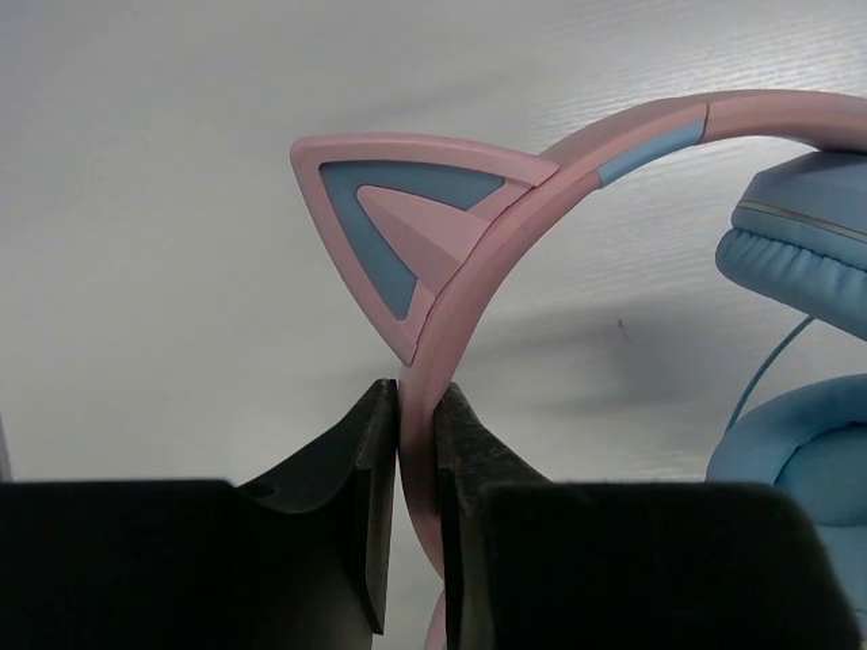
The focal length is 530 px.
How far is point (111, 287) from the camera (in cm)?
34.8
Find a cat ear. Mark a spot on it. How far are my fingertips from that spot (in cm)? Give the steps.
Where the fingertips would meet: at (416, 390), depth ≈ 14.9 cm
Cat ear: at (401, 206), depth ≈ 10.5 cm
Ahead = object depth − fingertip depth = 10.5 − 14.9 = -4.4 cm
Right of the fingertips ≈ -0.1 cm
Down from the fingertips ≈ -4.1 cm
Straight-line distance = √(ahead² + right² + down²) = √((-4.4)² + (-0.1)² + (-4.1)²) = 6.0 cm
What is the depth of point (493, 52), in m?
0.291
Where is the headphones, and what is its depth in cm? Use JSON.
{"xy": [426, 220], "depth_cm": 10.6}
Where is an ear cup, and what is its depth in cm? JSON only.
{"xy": [793, 247], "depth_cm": 12.3}
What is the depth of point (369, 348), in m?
0.317
